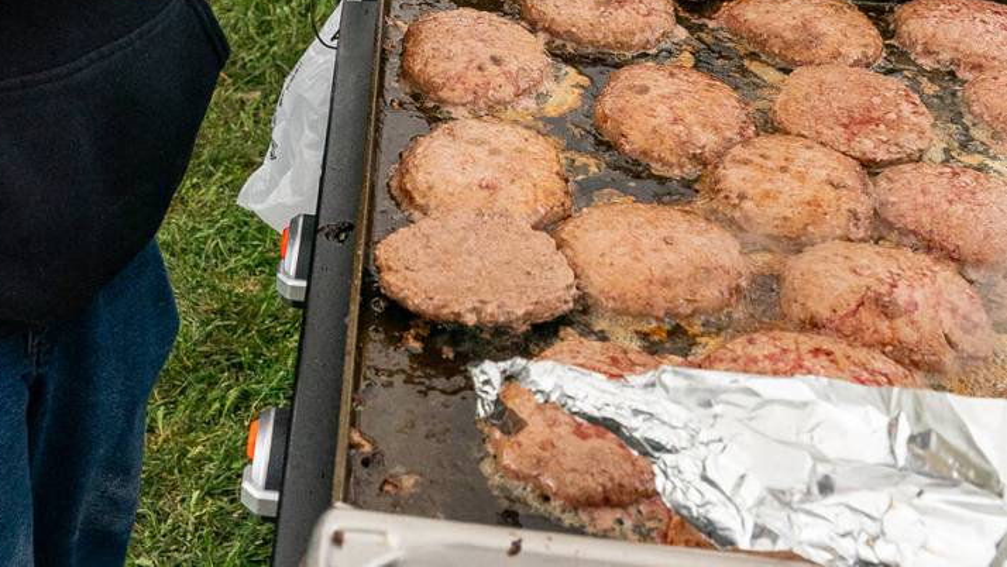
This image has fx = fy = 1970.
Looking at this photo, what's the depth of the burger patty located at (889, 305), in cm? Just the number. 111
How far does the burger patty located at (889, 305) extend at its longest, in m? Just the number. 0.12
